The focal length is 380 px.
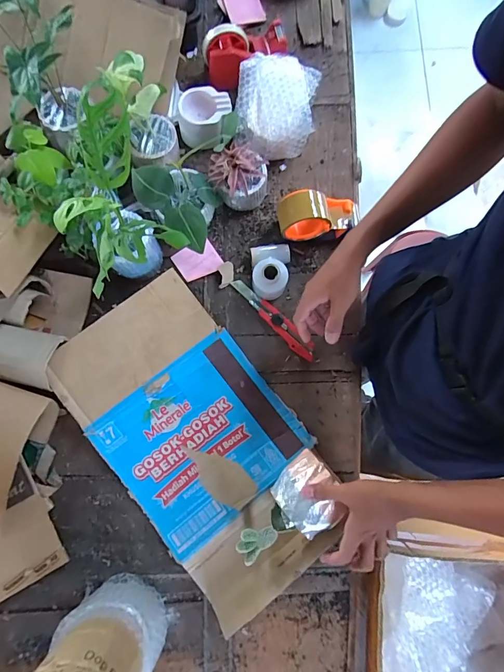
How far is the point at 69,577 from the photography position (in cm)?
58.7

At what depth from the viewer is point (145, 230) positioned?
0.510m

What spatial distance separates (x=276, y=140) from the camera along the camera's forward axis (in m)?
0.676

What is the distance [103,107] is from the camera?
18.10 inches

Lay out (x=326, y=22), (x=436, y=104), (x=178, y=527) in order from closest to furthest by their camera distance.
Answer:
(x=178, y=527) < (x=326, y=22) < (x=436, y=104)

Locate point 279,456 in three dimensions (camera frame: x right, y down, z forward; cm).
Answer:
(4.5, 19.7, 61.6)

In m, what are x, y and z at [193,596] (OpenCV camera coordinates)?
(-0.091, 0.402, 0.581)

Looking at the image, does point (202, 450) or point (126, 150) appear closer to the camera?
point (126, 150)

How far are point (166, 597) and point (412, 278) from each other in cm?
59.6

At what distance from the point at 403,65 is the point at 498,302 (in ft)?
5.821

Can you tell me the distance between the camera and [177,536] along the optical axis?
23.10 inches

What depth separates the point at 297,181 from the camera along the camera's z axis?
0.727m

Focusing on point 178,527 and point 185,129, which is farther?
point 185,129

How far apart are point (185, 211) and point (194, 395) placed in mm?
301

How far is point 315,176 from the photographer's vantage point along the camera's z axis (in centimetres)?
73.5

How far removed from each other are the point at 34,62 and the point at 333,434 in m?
0.708

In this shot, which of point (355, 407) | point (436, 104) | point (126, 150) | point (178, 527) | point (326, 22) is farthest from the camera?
point (436, 104)

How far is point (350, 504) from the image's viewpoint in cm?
49.1

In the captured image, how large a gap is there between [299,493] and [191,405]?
221 mm

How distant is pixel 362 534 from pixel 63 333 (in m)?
0.575

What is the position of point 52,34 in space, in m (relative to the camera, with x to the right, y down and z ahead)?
(-0.305, -0.461, 0.576)

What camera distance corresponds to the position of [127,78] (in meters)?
0.536

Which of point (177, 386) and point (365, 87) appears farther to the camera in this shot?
point (365, 87)
